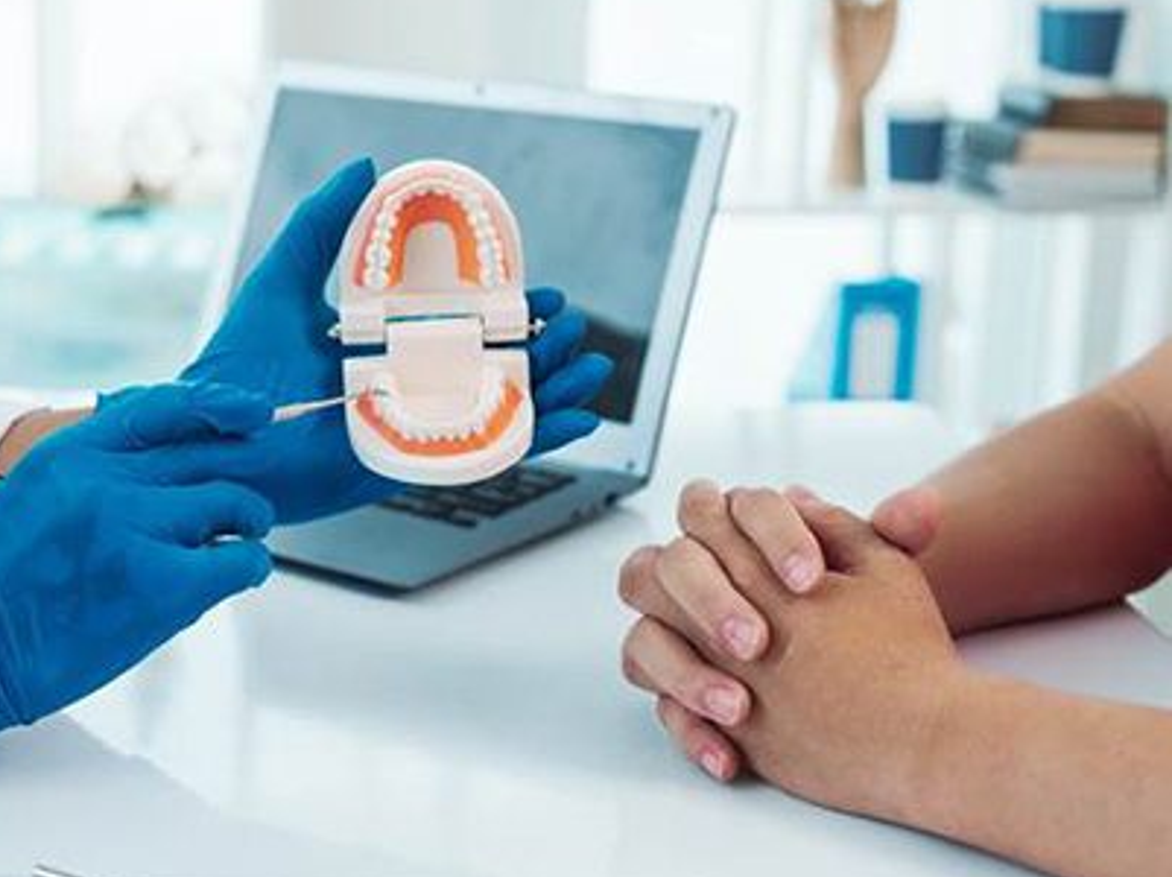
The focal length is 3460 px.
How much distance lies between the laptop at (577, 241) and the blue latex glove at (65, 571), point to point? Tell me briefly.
Close to 0.47 m.
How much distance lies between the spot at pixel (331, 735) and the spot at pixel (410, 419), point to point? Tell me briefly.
Close to 0.13 m.
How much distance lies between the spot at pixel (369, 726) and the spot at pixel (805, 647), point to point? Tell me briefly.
Close to 0.18 m.
